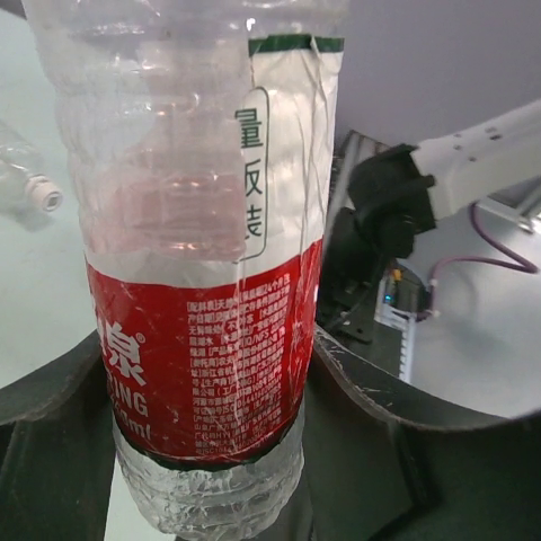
Which way does the cap near (45, 194) travel if it's shoved outward, away from the photo's middle, right or left?
Left
Suppose the picture is rotated 270 degrees clockwise. Is the cap near (45, 194) then in the top or bottom half?
Bottom
